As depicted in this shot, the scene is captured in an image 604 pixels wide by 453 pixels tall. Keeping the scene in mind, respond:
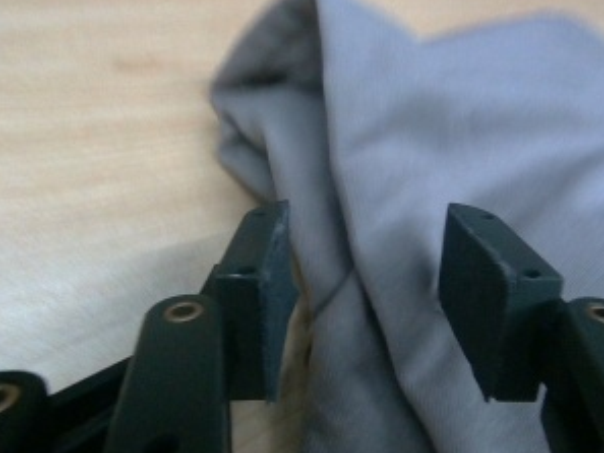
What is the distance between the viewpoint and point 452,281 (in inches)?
3.58

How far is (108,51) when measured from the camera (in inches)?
6.51

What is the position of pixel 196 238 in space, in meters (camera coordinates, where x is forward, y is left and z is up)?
(0.137, 0.032, -0.004)

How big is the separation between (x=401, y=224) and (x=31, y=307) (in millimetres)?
98

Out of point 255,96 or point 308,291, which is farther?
point 255,96

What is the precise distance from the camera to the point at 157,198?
0.141 metres

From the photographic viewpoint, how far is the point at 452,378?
9.0cm

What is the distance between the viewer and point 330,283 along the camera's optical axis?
0.373 ft

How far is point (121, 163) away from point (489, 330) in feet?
0.393

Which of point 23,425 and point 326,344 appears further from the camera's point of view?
point 326,344

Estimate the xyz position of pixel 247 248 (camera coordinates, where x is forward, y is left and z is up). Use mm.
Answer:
(81, 10, -4)

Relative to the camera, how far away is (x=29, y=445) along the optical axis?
5.4 cm

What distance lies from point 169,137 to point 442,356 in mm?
112

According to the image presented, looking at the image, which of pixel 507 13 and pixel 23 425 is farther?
pixel 507 13

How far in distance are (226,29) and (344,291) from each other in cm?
13.2

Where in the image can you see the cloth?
(525, 165)

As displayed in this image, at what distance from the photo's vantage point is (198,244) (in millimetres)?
136

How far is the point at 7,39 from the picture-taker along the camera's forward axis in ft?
0.518
